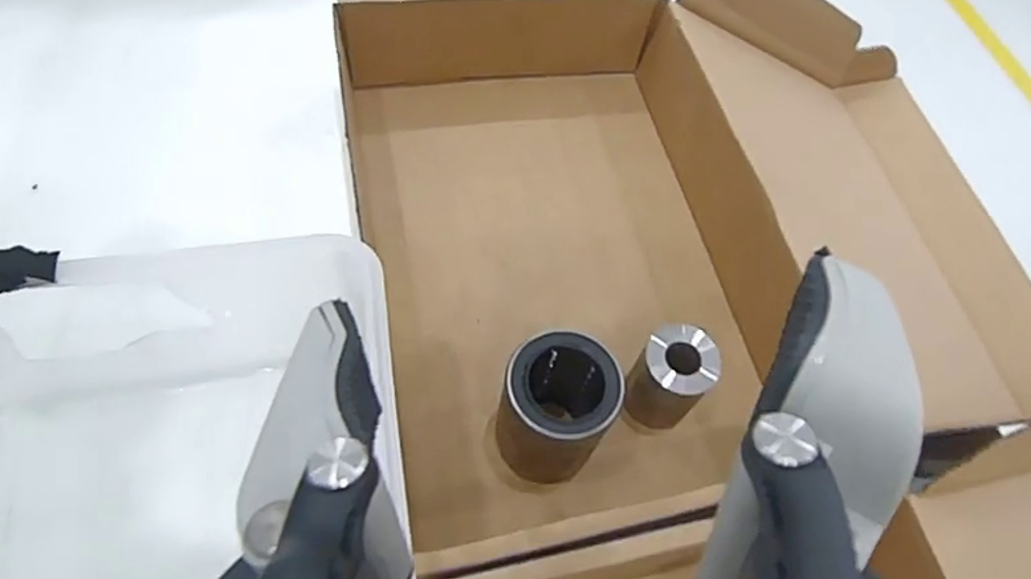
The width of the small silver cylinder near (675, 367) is 4 centimetres.
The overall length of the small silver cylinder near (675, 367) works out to 6 centimetres.
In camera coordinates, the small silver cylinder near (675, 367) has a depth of 32 centimetres.
